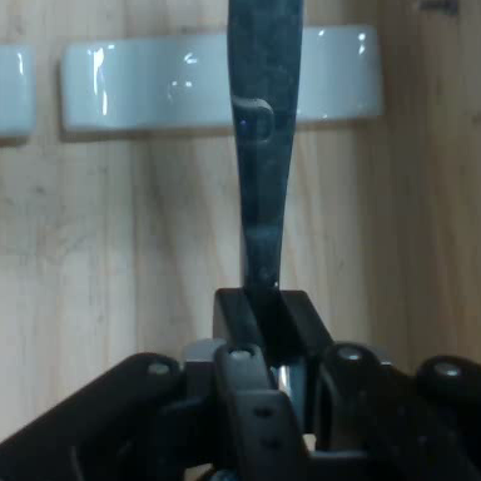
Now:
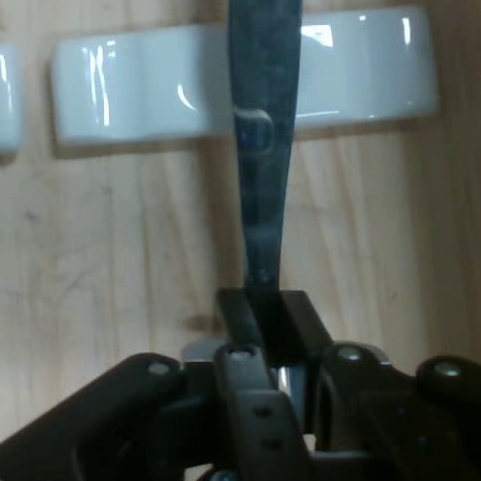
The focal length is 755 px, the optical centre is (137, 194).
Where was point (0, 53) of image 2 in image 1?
[19, 52]
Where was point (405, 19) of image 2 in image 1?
[360, 35]
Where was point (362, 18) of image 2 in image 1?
[321, 33]
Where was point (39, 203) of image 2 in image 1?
[47, 179]
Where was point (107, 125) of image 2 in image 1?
[105, 116]
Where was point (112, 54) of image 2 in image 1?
[112, 56]
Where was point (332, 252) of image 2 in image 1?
[290, 228]
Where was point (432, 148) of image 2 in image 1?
[377, 144]
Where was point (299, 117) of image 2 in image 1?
hidden
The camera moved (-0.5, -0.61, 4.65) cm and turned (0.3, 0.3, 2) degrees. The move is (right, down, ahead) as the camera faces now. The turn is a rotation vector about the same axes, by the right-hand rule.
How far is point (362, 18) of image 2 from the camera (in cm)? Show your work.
In image 1: (321, 33)
Lens distortion: small
Without the rotation = (321, 33) rotated by (-0.3, -0.3, -2) degrees = (311, 31)
Disparity in x = 311 − 362 = -51 px
Pixels from centre = 311 − 137 = 174 px
Depth = (focal length × move right − pixels from centre × move ahead) ÷ disparity = (755 × (-0.5) − 174 × 4.65) ÷ (-51) = (-377.5 − 809.1) ÷ (-51) = -1186.6 ÷ (-51) = 23.3 cm
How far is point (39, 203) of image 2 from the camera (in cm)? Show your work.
In image 1: (47, 179)
Lens distortion: small
Without the rotation = (47, 179) rotated by (-0.3, -0.3, -2) degrees = (43, 186)
Disparity in y = 186 − 203 = -17 px
Pixels from centre = 186 − 194 = -8 px
Depth = (focal length × move down − pixels from centre × move ahead) ÷ disparity = (755 × (-0.61) − (-8) × 4.65) ÷ (-17) = (-460.55 − (-37.2)) ÷ (-17) = -423.35 ÷ (-17) = 24.9 cm
